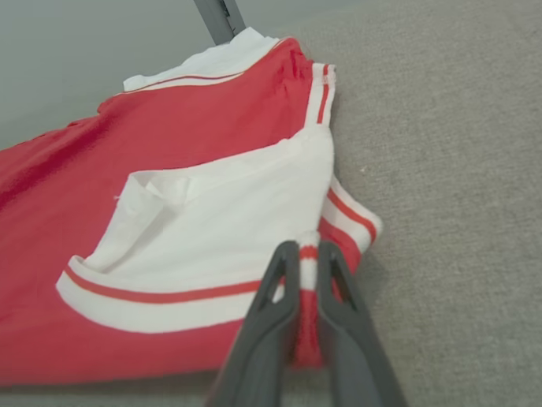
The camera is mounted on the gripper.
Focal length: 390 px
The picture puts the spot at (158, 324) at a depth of 5.8 inches.
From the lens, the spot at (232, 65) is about 12.5 inches away.
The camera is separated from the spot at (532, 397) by 4.2 inches.
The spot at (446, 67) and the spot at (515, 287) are 5.8 inches apart.
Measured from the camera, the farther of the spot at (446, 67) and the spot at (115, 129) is the spot at (115, 129).
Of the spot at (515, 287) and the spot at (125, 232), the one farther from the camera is the spot at (125, 232).
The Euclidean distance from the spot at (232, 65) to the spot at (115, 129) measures 4.0 inches.
